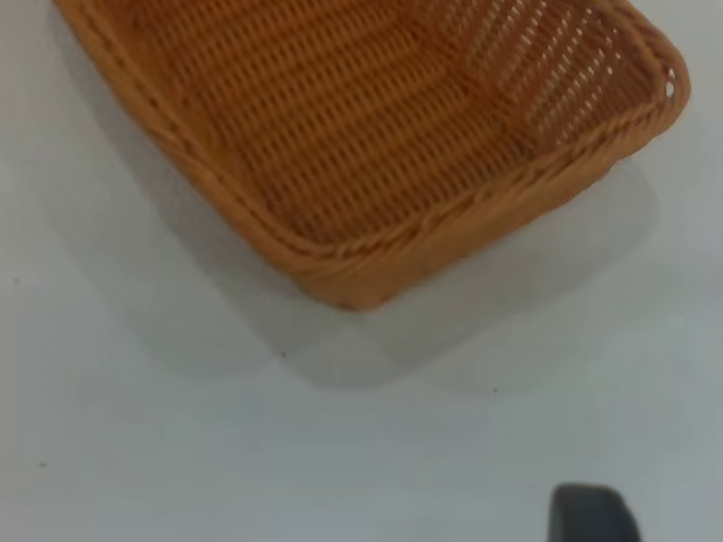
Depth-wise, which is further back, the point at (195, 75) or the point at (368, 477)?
The point at (195, 75)
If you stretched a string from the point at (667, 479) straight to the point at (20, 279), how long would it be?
~290 mm
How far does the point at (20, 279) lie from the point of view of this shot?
~478 mm
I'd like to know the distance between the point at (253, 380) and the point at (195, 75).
~167 mm
